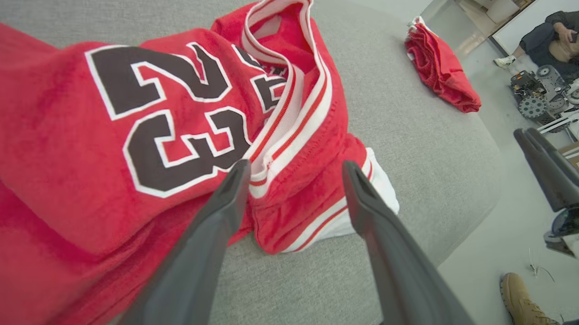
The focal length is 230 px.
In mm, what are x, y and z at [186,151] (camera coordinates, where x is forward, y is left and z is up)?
(125, 57, 6)

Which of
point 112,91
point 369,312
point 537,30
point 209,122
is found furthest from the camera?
point 537,30

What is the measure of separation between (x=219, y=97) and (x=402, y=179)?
22.3 centimetres

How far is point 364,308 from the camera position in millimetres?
198

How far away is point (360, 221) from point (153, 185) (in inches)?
3.82

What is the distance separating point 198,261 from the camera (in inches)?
2.51

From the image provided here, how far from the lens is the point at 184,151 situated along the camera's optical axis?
12.5cm

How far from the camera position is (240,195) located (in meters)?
0.089

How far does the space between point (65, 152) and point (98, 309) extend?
0.253 ft

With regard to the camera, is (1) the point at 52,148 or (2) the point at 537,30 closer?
(1) the point at 52,148

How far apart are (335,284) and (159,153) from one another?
0.166 meters

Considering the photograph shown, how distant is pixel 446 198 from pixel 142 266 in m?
0.348

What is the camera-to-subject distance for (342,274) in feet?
0.637

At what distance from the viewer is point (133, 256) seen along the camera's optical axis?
0.117 metres

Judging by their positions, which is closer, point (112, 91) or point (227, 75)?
point (112, 91)

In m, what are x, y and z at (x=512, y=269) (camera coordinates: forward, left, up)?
(0.916, -0.942, -0.456)

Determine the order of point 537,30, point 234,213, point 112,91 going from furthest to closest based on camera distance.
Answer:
1. point 537,30
2. point 112,91
3. point 234,213

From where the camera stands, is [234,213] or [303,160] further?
[303,160]

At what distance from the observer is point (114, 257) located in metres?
0.104

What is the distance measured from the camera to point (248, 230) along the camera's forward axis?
0.161 m

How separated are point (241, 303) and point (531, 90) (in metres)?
3.288

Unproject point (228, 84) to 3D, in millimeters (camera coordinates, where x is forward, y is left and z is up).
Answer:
(154, 42, 54)

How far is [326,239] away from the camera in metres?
0.194
